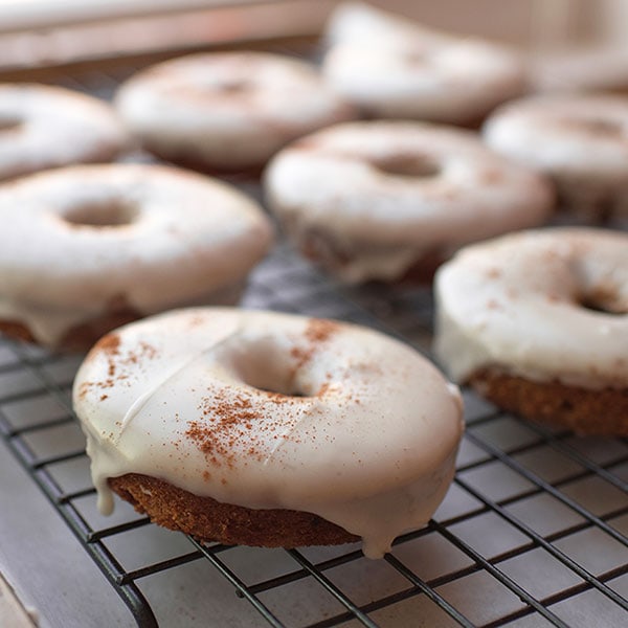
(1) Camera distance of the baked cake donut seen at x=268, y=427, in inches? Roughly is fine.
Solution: The depth is 13 inches.
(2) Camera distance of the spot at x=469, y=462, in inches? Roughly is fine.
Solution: The depth is 15 inches.
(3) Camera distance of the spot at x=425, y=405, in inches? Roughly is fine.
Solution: The depth is 14 inches.
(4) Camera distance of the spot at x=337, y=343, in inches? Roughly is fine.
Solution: The depth is 15 inches.
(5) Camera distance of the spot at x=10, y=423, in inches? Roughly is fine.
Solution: The depth is 16 inches.
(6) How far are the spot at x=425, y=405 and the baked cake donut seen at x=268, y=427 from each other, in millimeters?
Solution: It comes to 36 millimeters.
